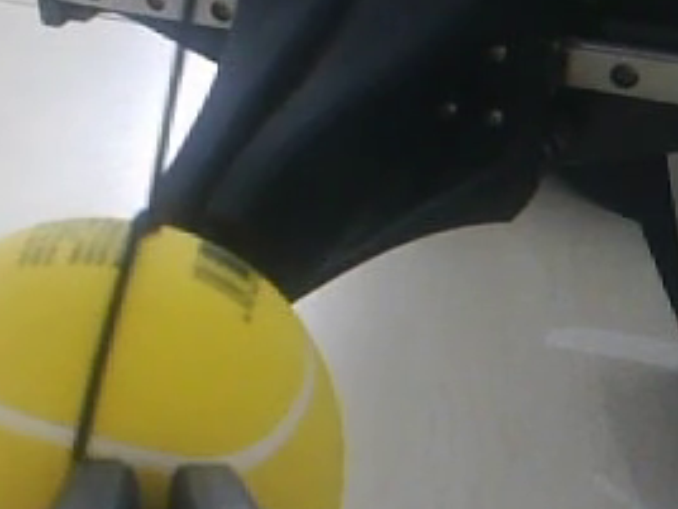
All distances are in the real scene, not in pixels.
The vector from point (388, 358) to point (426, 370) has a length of 1.4 centimetres.
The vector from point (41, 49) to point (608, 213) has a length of 30.9 centimetres.
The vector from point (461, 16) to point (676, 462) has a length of 27.5 centimetres.
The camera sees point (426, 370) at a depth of 45.7 centimetres.
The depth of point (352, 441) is 41.4 centimetres.
